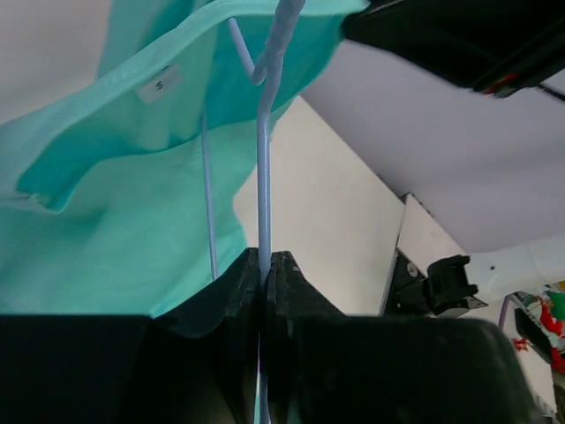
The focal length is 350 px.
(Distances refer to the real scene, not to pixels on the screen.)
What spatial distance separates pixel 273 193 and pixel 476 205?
510 mm

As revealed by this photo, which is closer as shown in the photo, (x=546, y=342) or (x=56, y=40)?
(x=56, y=40)

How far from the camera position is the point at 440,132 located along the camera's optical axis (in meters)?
0.703

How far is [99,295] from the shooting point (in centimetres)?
29.6

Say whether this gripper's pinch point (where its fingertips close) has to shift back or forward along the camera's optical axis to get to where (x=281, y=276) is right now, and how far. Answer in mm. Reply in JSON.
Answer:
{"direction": "back", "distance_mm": 45}

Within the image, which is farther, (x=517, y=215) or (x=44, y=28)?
(x=517, y=215)

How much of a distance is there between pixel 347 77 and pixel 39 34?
52.7 centimetres

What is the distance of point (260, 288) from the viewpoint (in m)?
0.113

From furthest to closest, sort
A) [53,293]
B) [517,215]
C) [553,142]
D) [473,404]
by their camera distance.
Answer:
[517,215]
[553,142]
[53,293]
[473,404]

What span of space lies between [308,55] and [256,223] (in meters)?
0.323

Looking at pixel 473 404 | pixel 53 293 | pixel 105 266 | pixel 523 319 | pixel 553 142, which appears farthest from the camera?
pixel 523 319

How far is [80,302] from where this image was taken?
28.7cm

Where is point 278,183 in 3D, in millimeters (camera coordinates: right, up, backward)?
(-1, 55, -563)

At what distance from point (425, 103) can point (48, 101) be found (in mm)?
631

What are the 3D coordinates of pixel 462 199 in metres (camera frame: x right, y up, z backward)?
(0.417, 0.041, -0.779)

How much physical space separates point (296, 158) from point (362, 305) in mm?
275

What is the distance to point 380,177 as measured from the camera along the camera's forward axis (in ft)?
2.710

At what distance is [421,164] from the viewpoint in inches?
30.09

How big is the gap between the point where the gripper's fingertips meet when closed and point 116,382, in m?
0.115

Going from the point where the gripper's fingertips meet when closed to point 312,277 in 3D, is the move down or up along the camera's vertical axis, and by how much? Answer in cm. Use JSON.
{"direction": "down", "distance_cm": 7.4}

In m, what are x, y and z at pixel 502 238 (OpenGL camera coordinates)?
(0.526, -0.051, -0.803)

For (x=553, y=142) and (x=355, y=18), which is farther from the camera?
(x=553, y=142)

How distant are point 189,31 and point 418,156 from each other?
699 mm

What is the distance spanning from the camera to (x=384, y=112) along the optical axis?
724 mm

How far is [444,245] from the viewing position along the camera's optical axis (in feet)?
2.659

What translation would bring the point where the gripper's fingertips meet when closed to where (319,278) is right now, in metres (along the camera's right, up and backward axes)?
(0.067, -0.077, -0.381)

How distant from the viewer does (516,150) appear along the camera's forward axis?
0.667m
